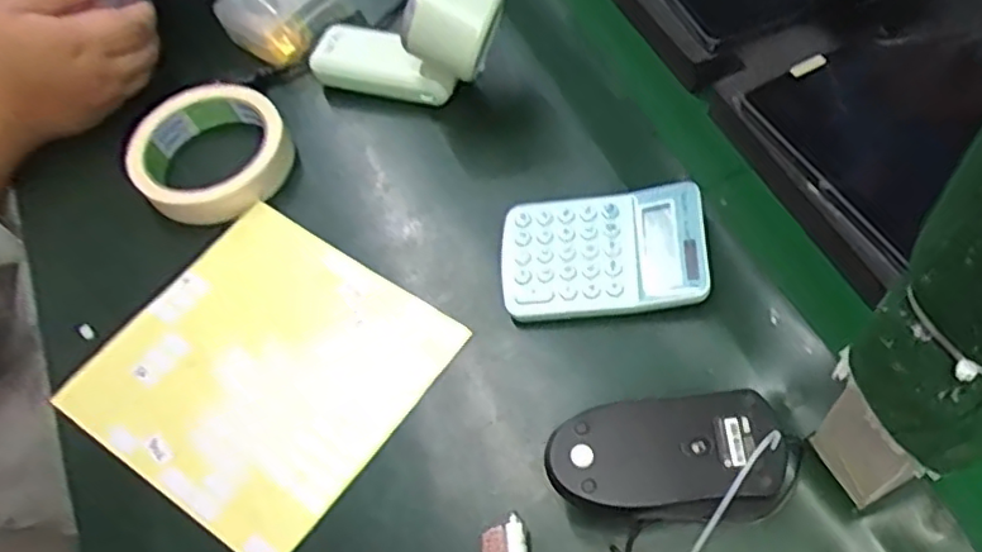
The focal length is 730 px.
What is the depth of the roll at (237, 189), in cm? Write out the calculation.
Opposite edges: (124, 154), (296, 154)
True span: about 10.7 cm
Apparent span = 296 - 124 = 172 px
Depth = focal length * true span / apparent span = 730 * 10.7 / 172 = 45.4 cm
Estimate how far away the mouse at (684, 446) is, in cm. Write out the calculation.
Opposite edges: (544, 456), (794, 456)
True span: about 12.3 cm
Apparent span = 794 - 544 = 250 px
Depth = focal length * true span / apparent span = 730 * 12.3 / 250 = 35.9 cm
